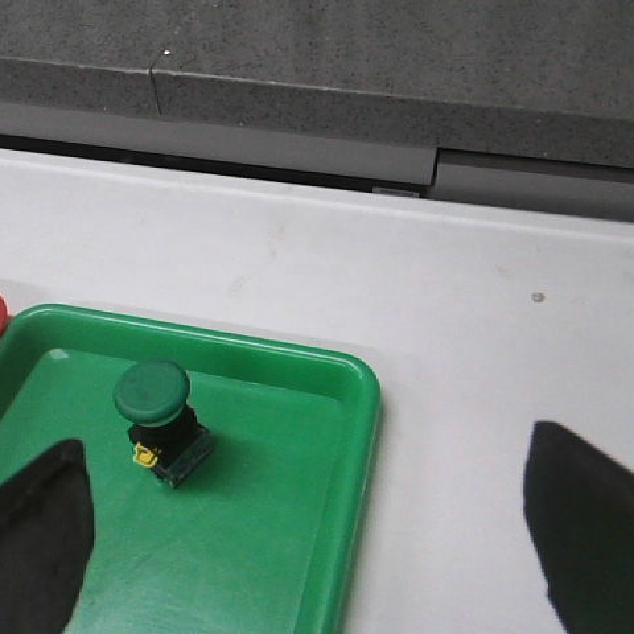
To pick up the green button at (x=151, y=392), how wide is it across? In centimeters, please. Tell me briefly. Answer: The green button at (x=151, y=392) is roughly 3.8 centimeters across.
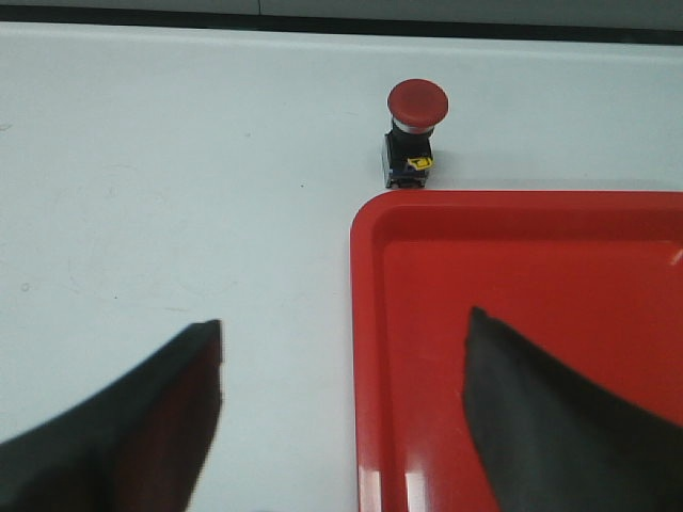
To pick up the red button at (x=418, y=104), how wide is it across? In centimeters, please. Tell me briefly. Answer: The red button at (x=418, y=104) is roughly 3.8 centimeters across.
